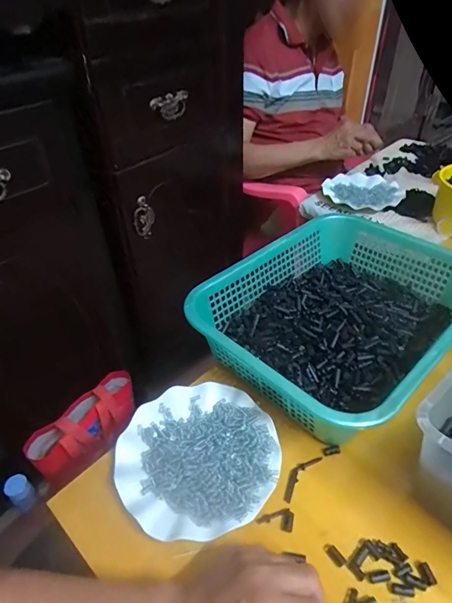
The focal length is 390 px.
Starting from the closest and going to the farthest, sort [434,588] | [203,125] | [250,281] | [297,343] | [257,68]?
[434,588] < [297,343] < [250,281] < [203,125] < [257,68]

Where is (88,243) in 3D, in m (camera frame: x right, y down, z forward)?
(-0.264, -0.111, 0.755)

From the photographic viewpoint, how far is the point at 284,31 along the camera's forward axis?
103.6cm

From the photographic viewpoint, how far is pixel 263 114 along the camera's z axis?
3.491ft

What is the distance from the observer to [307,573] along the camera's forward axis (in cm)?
33.2

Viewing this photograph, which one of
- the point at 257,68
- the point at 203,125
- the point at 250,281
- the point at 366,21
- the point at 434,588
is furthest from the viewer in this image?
the point at 366,21

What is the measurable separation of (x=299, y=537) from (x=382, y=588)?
3.23 inches

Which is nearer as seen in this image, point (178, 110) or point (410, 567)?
point (410, 567)

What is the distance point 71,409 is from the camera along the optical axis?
2.834 feet

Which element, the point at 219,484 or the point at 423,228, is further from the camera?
the point at 423,228

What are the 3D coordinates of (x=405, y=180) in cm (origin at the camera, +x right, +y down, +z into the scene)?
(46.9, -31.6, 103.4)

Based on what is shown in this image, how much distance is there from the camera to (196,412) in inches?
19.99

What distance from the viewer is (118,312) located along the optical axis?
2.870 ft

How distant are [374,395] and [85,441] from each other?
1.983 ft

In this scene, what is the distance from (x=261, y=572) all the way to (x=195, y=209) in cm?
66.7

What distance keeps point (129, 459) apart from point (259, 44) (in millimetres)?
1021

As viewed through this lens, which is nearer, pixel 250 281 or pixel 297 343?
pixel 297 343

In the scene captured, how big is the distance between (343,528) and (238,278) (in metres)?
0.345

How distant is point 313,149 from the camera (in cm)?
108.0

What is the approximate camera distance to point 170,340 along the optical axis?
0.950m

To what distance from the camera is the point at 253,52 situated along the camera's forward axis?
99.2cm

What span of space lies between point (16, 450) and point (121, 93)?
2.443 ft

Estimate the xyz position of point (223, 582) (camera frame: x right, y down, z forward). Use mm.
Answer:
(-2, 227, 319)
